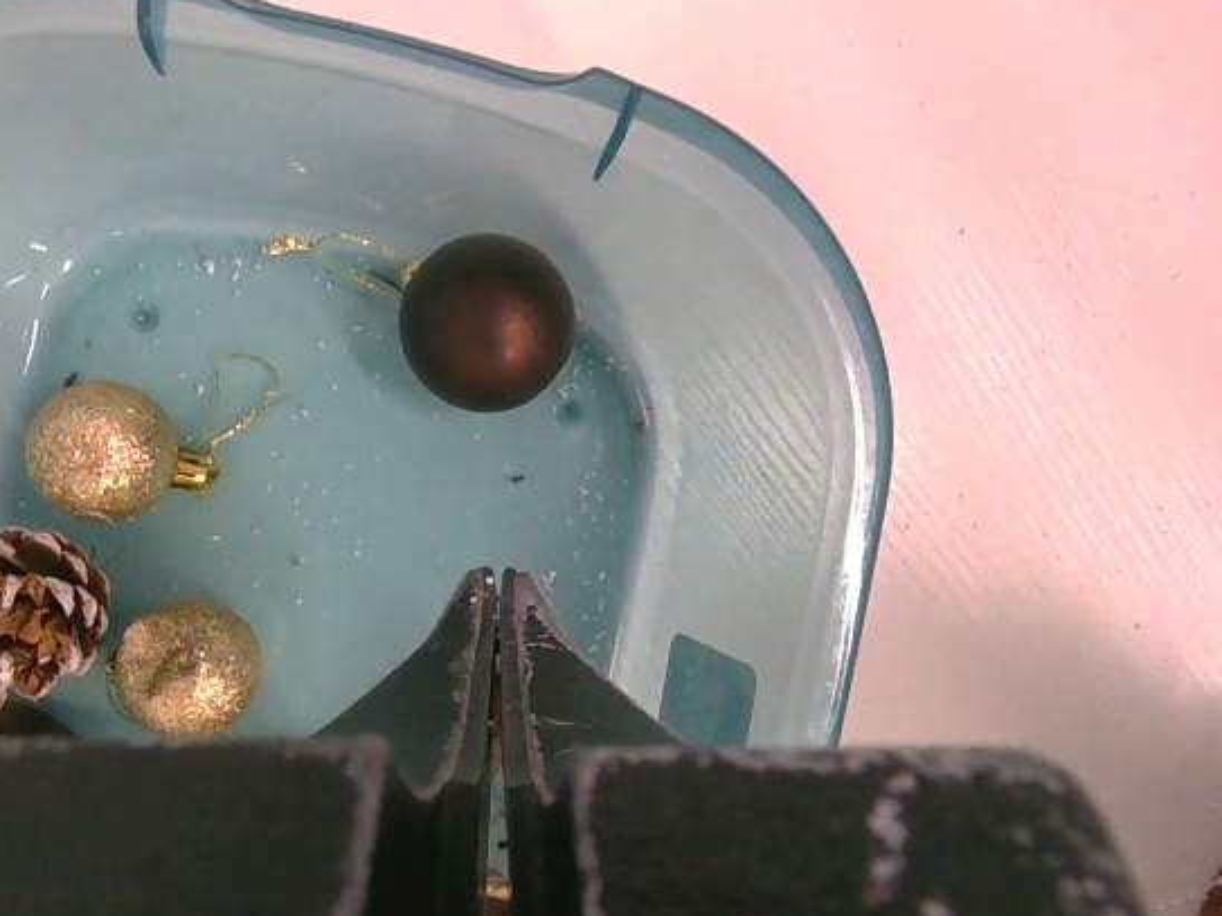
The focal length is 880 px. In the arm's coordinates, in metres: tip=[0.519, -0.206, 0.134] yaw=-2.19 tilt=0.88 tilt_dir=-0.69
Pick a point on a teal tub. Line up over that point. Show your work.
Teal tub: at (840, 367)
Where the gripper would land: (471, 543)
Error right in the picture ~ 0.080 m
Error up in the picture ~ 0.044 m
Picture right, in the arm's axes = (cos(yaw), sin(yaw)) = (cos(-2.19), sin(-2.19)) = (-0.580, -0.814)
Picture up, in the arm's axes = (-sin(yaw), cos(yaw)) = (0.814, -0.580)
Move = error right * picture right + error up * picture up = 0.080 * (-0.580, -0.814) + 0.044 * (0.814, -0.580) = (-0.011, -0.091) m
New position = tip + move = (0.519, -0.206) + (-0.011, -0.091) = (0.508, -0.297) m
Length of the move = sqrt((-0.011)**2 + (-0.091)**2) = 0.092 m
Already lined up (within 0.02 m)? 0.092 >= 0.02, so no
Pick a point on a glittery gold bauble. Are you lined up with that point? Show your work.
Glittery gold bauble: at (102, 448)
Where the gripper would land: (471, 543)
Error right in the picture ~ -0.096 m
Error up in the picture ~ 0.028 m
Picture right, in the arm's axes = (cos(yaw), sin(yaw)) = (cos(-2.19), sin(-2.19)) = (-0.580, -0.814)
Picture up, in the arm's axes = (-sin(yaw), cos(yaw)) = (0.814, -0.580)
Move = error right * picture right + error up * picture up = -0.096 * (-0.580, -0.814) + 0.028 * (0.814, -0.580) = (0.078, 0.062) m
New position = tip + move = (0.519, -0.206) + (0.078, 0.062) = (0.597, -0.144) m
Length of the move = sqrt(0.078**2 + 0.062**2) = 0.100 m
Lined up (within 0.02 m)? 0.100 >= 0.02, so no
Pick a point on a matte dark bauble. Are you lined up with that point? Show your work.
Matte dark bauble: at (487, 322)
Where the gripper would land: (471, 543)
Error right in the picture ~ 0.003 m
Error up in the picture ~ 0.058 m
Picture right, in the arm's axes = (cos(yaw), sin(yaw)) = (cos(-2.19), sin(-2.19)) = (-0.580, -0.814)
Picture up, in the arm's axes = (-sin(yaw), cos(yaw)) = (0.814, -0.580)
Move = error right * picture right + error up * picture up = 0.003 * (-0.580, -0.814) + 0.058 * (0.814, -0.580) = (0.045, -0.036) m
New position = tip + move = (0.519, -0.206) + (0.045, -0.036) = (0.564, -0.242) m
Length of the move = sqrt(0.045**2 + (-0.036)**2) = 0.058 m
Lined up (within 0.02 m)? 0.058 >= 0.02, so no
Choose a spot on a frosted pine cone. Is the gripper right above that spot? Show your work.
Frosted pine cone: at (14, 611)
Where the gripper would land: (471, 543)
Error right in the picture ~ -0.117 m
Error up in the picture ~ -0.012 m
Picture right, in the arm's axes = (cos(yaw), sin(yaw)) = (cos(-2.19), sin(-2.19)) = (-0.580, -0.814)
Picture up, in the arm's axes = (-sin(yaw), cos(yaw)) = (0.814, -0.580)
Move = error right * picture right + error up * picture up = -0.117 * (-0.580, -0.814) + (-0.012) * (0.814, -0.580) = (0.058, 0.102) m
New position = tip + move = (0.519, -0.206) + (0.058, 0.102) = (0.577, -0.104) m
Length of the move = sqrt(0.058**2 + 0.102**2) = 0.117 m
Lined up (within 0.02 m)? 0.117 >= 0.02, so no
